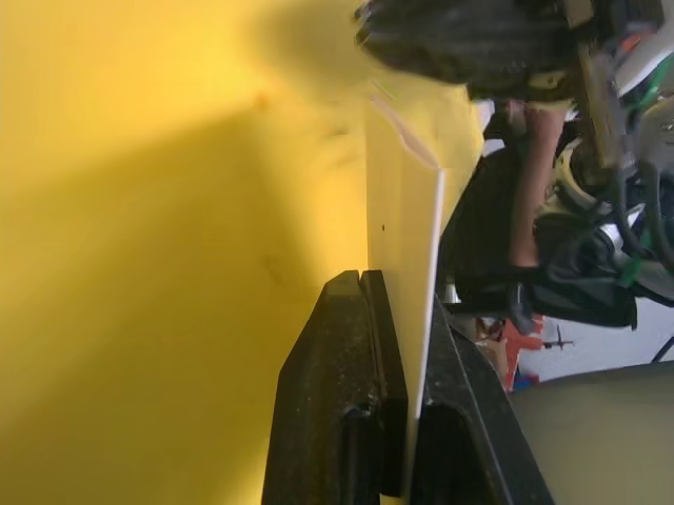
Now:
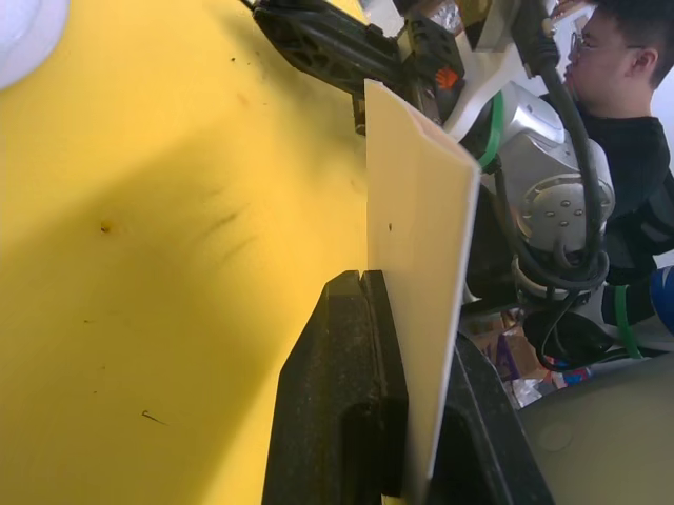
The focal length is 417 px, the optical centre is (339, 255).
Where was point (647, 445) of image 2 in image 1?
[648, 427]
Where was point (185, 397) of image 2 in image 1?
[306, 272]
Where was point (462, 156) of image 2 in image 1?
on the gripper
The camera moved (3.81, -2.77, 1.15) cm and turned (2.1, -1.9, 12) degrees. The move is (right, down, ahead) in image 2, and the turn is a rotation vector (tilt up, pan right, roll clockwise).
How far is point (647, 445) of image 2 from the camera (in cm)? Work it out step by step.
In image 1: (648, 427)
Lens distortion: small
Corrected for the turn = (648, 427) rotated by (-2.1, 1.9, -12) degrees = (706, 377)
Disparity in y = 377 - 445 = -68 px
Pixels from centre = 377 - 255 = 122 px
Depth = (focal length × move down - pixels from centre × move ahead) / disparity = (417 × (-2.77) - 122 × 1.15) / (-68) = (-1155.09 - 140.3) / (-68) = -1295.39 / (-68) = 19.0 cm
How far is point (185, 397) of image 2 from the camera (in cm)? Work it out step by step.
In image 1: (306, 272)
Lens distortion: small
Corrected for the turn = (306, 272) rotated by (-2.1, 1.9, -12) degrees = (326, 292)
Disparity in x = 326 - 185 = 141 px
Pixels from centre = 326 - 339 = -13 px
Depth = (focal length × move right - pixels from centre × move ahead) / disparity = (417 × 3.81 - (-13) × 1.15) / 141 = (1588.77 - (-14.95)) / 141 = 1603.72 / 141 = 11.4 cm
